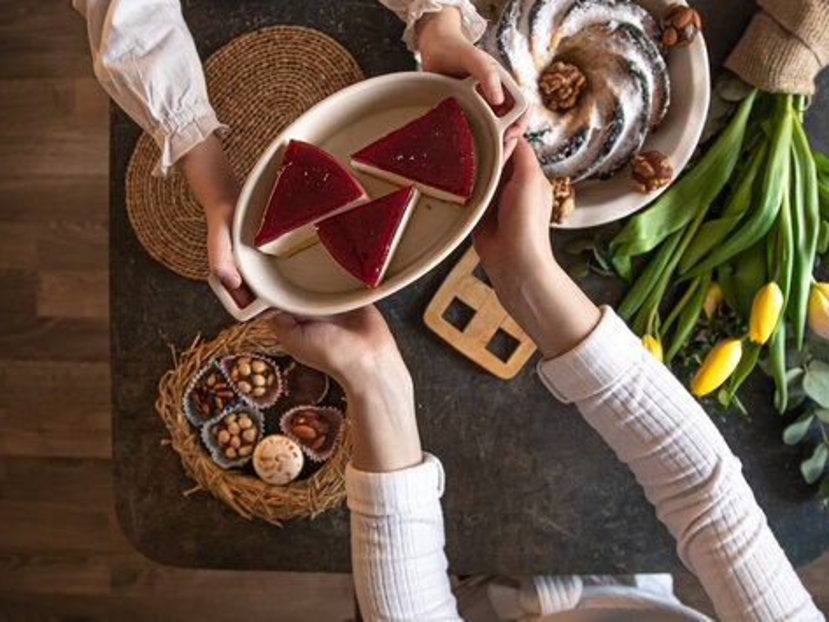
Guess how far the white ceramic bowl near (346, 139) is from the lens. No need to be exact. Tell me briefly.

I'd say 905 mm.

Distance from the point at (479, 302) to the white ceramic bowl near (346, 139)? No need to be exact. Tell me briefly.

That's roughly 333 mm.

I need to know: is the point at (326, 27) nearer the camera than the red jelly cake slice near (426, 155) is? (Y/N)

N

